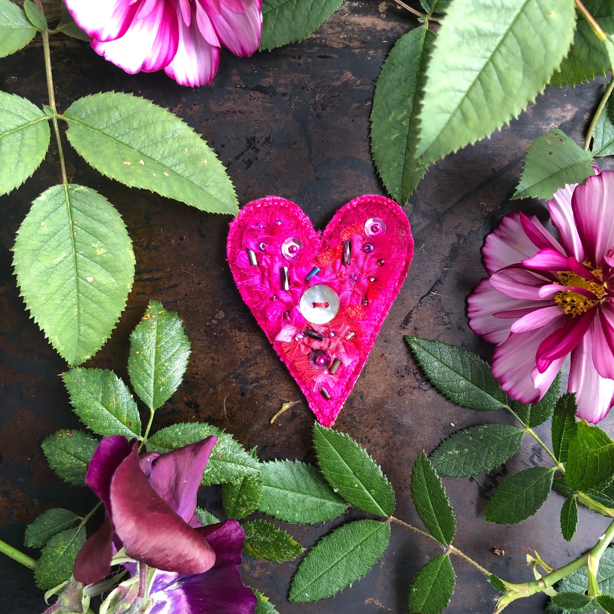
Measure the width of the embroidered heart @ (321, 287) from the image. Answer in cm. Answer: 5.1 centimetres, roughly.
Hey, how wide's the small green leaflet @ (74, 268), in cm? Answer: Looks like 3.3 centimetres.
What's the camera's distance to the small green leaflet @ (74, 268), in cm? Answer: 19.7 centimetres.
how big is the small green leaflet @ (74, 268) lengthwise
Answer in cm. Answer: My estimate is 4.9 centimetres.
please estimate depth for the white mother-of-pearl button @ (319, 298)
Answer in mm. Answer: 224 millimetres, roughly.
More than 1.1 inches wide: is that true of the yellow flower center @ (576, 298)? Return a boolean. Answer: False
